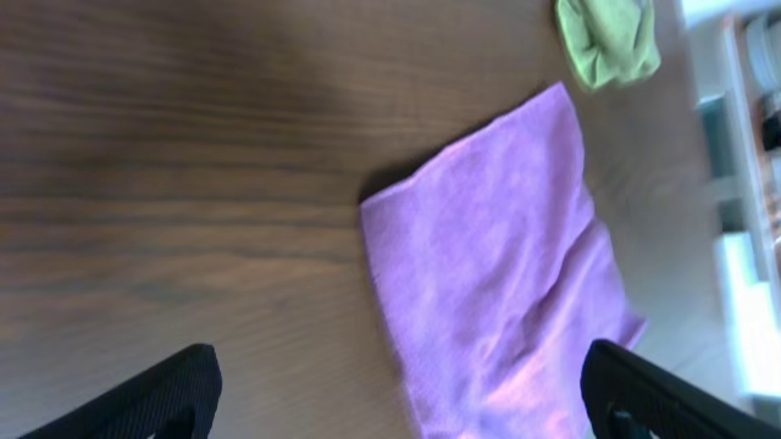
* **fingertips → the purple cloth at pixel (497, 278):** 22.5 cm
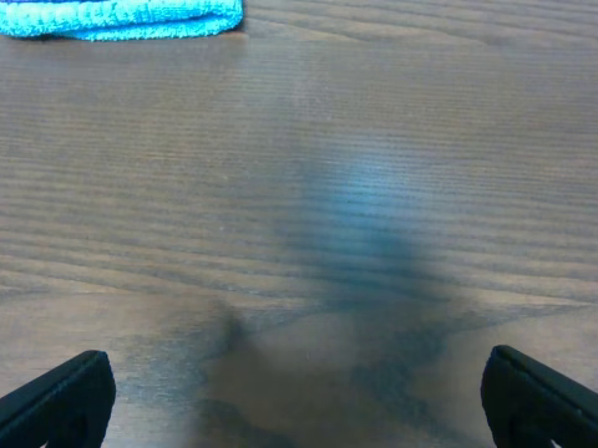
* **fingertips → the cloth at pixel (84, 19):** 25.9 cm
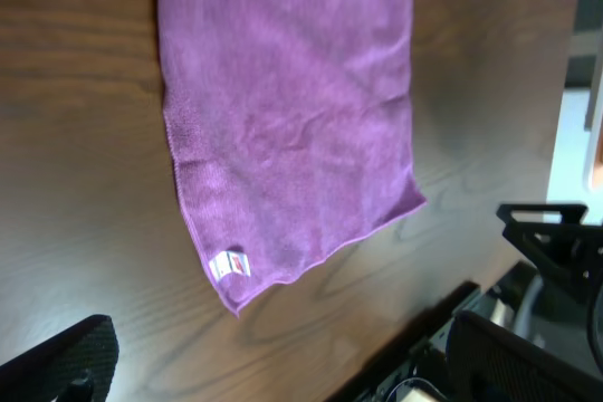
* **fingertips → the purple cloth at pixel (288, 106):** 24.8 cm
